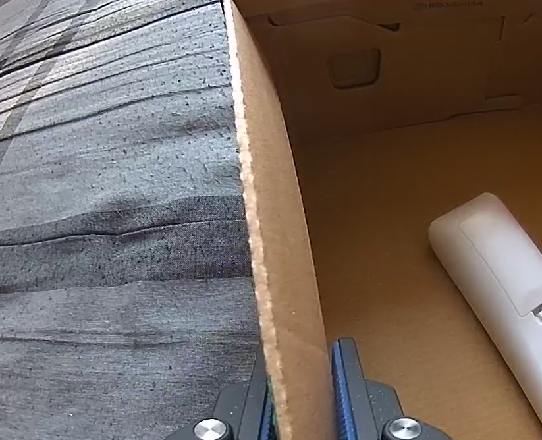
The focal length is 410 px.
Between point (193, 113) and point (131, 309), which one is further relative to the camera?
point (193, 113)

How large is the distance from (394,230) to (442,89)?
9.3 cm

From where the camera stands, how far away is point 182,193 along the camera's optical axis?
24.3cm

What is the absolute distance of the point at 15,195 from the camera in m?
0.282

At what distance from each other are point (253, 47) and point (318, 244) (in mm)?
102

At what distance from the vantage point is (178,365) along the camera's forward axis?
0.612ft

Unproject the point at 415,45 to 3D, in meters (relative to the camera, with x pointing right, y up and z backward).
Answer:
(0.075, 0.094, -0.193)

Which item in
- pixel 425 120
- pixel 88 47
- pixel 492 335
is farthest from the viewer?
pixel 88 47

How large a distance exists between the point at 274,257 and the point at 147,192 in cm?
17.8

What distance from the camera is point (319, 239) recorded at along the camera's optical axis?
20.7 centimetres

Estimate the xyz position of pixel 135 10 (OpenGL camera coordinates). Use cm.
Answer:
(-15.8, 24.2, -40.5)

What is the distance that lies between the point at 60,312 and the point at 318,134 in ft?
0.615

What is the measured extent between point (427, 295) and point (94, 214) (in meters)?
0.207

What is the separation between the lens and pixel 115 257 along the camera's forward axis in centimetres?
22.9

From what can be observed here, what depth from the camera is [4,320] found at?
0.221m

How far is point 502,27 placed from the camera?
0.182 meters

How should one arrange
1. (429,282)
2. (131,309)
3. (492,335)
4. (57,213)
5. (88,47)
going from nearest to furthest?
(492,335) < (429,282) < (131,309) < (57,213) < (88,47)

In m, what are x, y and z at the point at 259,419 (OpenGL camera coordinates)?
(-0.003, -0.043, -0.081)

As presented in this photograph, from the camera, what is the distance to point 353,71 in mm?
205

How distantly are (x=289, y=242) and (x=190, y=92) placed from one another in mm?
224

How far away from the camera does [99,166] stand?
10.85 inches

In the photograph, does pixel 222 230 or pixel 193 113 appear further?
pixel 193 113

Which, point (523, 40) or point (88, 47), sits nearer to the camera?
point (523, 40)
